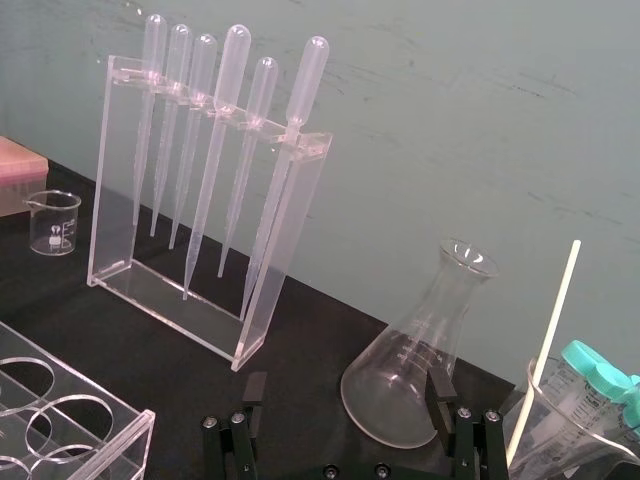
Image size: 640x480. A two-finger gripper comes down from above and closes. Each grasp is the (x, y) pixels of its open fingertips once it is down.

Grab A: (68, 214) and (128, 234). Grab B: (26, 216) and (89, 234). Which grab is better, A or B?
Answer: B

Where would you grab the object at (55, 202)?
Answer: [[10, 226], [92, 229]]

